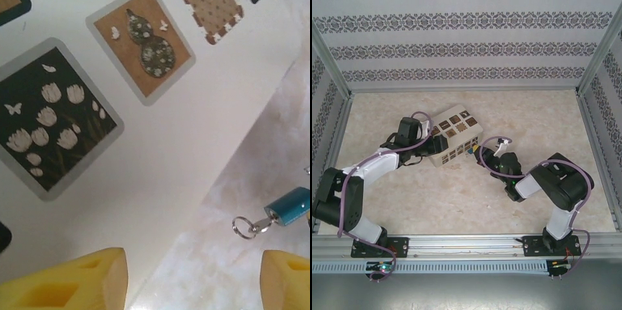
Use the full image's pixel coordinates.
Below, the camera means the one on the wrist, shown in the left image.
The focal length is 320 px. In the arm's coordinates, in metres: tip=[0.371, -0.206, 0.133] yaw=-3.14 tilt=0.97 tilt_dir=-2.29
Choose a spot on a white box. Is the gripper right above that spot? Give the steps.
White box: pixel (181, 138)
Spot straight below the gripper: (135, 255)
Offset right in the picture ≈ 0.018 m
Offset up in the picture ≈ 0.046 m
Picture right, in the arm's axes = (cos(yaw), sin(yaw)) = (cos(-3.14), sin(-3.14)) = (-1.000, -0.002)
Picture up, in the arm's axes = (-sin(yaw), cos(yaw)) = (0.002, -1.000)
Move = offset right · picture right + offset up · picture up = 0.018 · (-1.000, -0.002) + 0.046 · (0.002, -1.000) = (-0.018, -0.046) m
Goal = tip + move = (0.371, -0.206) + (-0.018, -0.046) = (0.353, -0.252) m
Distance to move = √((-0.018)² + (-0.046)²) = 0.049 m
Lined up (within 0.02 m)? 0.049 ≥ 0.02, so no
